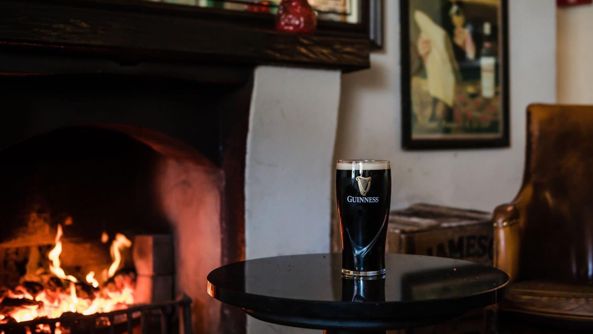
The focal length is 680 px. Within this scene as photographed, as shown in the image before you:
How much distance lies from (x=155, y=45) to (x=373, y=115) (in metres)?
1.09

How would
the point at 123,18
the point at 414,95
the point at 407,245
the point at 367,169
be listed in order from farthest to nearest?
the point at 414,95 → the point at 407,245 → the point at 123,18 → the point at 367,169

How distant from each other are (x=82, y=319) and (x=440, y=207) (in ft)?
4.71

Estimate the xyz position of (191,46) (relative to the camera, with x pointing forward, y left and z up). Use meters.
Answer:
(1.92, 0.29, 0.34)

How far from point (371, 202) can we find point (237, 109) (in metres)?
1.09

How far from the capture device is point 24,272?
2332mm

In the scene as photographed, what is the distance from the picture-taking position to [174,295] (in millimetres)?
2537

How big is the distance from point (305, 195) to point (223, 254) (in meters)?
0.34

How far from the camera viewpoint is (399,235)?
224 centimetres

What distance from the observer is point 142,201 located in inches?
101

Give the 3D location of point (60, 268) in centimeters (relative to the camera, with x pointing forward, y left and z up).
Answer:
(241, 82, -35)

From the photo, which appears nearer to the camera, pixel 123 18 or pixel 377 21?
pixel 123 18

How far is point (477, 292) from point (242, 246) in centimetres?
121

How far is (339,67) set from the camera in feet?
7.46

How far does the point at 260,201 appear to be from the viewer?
7.21 ft

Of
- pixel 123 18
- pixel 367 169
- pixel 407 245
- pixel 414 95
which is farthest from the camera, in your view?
pixel 414 95

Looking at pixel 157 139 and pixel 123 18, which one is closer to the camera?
pixel 123 18

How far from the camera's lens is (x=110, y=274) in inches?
98.6

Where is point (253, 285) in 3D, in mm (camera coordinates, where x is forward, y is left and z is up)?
(1176, 72, -202)

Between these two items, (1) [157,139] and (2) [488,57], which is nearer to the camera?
(1) [157,139]

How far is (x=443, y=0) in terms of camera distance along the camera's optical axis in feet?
9.50

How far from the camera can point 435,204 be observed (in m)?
2.94

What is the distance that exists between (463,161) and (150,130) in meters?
1.49
